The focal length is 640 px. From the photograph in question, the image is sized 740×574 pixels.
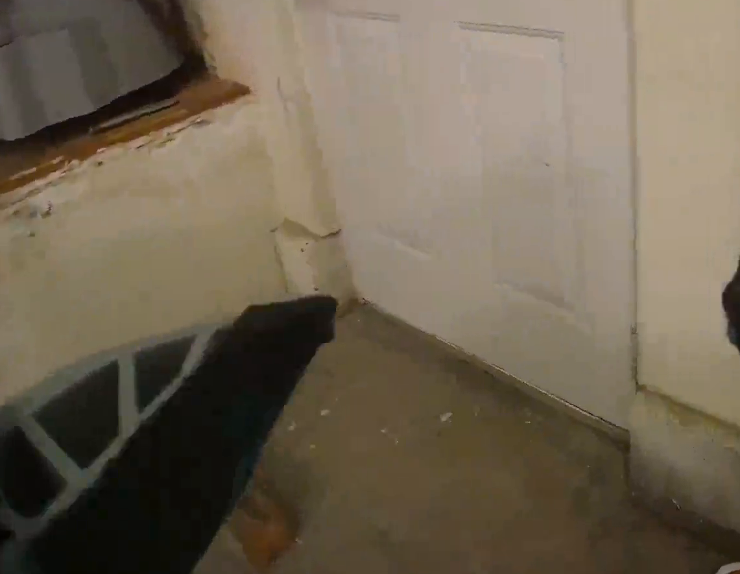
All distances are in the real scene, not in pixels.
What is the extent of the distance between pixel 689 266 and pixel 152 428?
0.874 m

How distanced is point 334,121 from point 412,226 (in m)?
0.289

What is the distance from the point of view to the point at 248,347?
103 millimetres

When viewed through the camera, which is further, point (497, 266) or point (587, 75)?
point (497, 266)

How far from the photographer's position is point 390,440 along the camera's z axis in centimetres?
136.1

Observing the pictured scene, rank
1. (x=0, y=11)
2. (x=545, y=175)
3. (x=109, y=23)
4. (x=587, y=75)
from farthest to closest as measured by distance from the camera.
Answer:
(x=109, y=23) > (x=0, y=11) > (x=545, y=175) > (x=587, y=75)

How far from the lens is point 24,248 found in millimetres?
1289

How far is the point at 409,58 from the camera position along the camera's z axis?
1.105 metres

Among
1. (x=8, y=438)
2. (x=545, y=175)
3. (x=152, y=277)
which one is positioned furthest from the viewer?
(x=152, y=277)

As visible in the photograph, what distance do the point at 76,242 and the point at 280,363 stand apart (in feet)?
4.533

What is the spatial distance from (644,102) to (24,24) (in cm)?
119.7

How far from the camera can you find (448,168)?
3.886 ft

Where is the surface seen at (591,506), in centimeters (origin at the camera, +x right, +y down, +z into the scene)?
(38.0, 40.2, 112.9)

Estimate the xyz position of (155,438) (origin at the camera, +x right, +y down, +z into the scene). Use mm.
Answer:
(-26, 19, 85)

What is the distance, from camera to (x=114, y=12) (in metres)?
1.356

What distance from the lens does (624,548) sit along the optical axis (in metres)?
1.050

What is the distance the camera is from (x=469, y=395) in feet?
4.605

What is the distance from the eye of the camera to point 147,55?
1.456 m

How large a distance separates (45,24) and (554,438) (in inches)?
51.58

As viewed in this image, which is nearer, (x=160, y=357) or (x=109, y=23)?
(x=160, y=357)

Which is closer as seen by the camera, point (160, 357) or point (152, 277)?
point (160, 357)

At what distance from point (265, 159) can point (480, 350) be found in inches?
27.30

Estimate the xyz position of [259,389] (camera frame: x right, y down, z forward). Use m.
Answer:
(-0.017, 0.016, 0.106)
